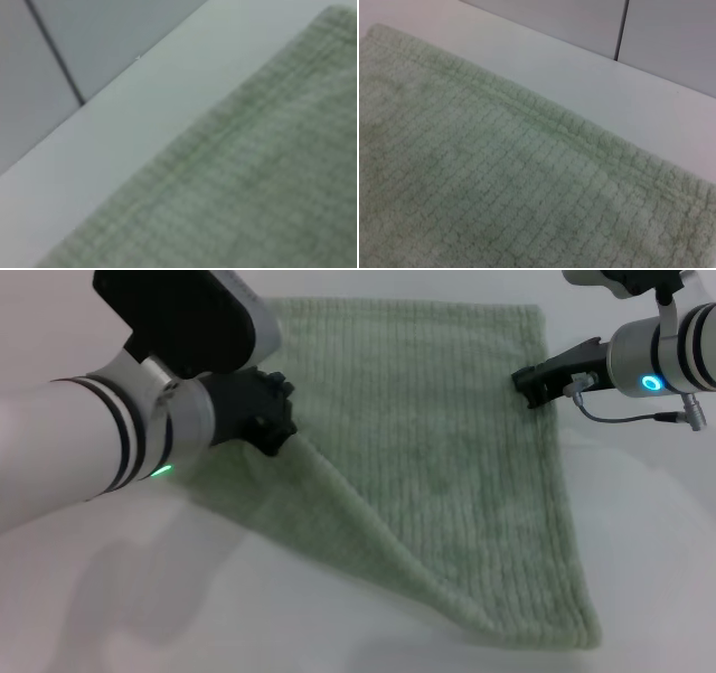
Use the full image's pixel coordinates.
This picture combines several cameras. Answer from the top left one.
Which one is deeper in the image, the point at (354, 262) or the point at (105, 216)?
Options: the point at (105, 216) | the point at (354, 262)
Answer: the point at (105, 216)
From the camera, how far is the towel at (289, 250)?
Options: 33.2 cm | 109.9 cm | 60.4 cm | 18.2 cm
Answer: 33.2 cm
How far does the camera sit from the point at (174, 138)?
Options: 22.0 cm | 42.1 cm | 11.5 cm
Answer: 42.1 cm
